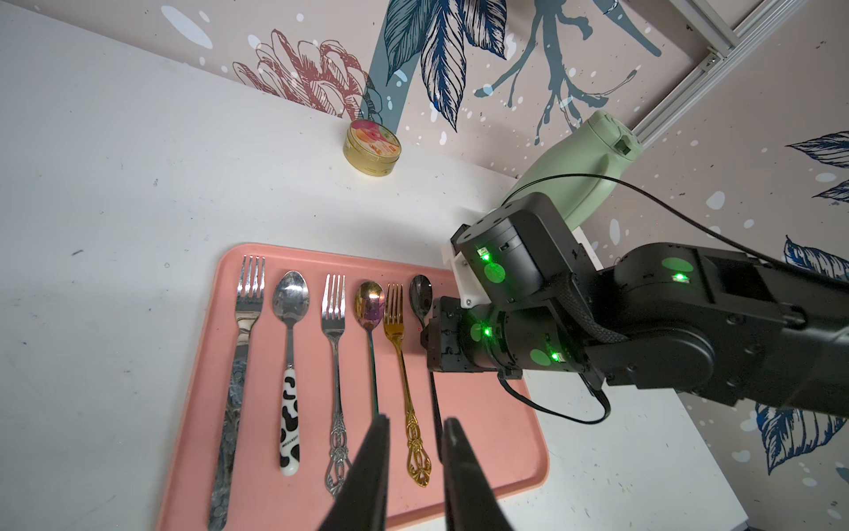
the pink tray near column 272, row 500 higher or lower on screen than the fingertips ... lower
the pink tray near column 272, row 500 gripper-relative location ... left by 12 centimeters, down by 18 centimeters, forward by 7 centimeters
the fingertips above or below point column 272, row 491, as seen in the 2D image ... above
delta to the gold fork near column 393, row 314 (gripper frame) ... left by 3 centimeters, down by 15 centimeters, forward by 25 centimeters
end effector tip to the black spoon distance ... 31 centimeters
